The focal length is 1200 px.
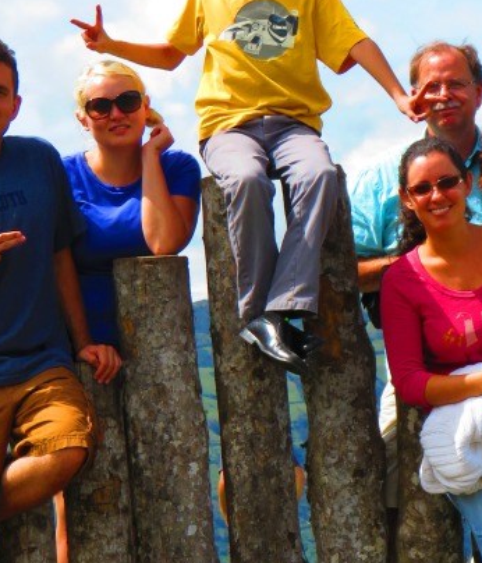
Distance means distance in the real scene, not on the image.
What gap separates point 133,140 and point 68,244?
2.50 feet

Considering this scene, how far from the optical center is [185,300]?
7.19 meters

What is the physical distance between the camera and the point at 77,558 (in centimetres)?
698

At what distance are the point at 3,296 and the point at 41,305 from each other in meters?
0.23

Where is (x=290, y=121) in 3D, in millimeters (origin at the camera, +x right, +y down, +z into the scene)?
(295, -945, 7143)

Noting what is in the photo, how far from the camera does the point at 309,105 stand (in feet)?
23.8

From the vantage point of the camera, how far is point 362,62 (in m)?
7.32

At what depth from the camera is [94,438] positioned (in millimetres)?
6730

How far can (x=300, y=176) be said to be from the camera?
6.78m

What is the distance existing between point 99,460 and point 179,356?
30.1 inches

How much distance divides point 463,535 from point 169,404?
1922 millimetres

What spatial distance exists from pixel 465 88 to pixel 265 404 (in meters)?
2.31

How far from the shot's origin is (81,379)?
7090 mm

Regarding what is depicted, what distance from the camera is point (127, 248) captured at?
725 centimetres

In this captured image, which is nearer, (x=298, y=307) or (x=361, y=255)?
(x=298, y=307)

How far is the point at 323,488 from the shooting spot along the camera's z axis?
702cm

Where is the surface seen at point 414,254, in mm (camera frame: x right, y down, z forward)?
(992, -156, 6829)

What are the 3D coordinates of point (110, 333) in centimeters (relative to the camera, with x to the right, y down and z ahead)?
(-79, 32, 728)

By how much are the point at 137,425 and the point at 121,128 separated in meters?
1.78
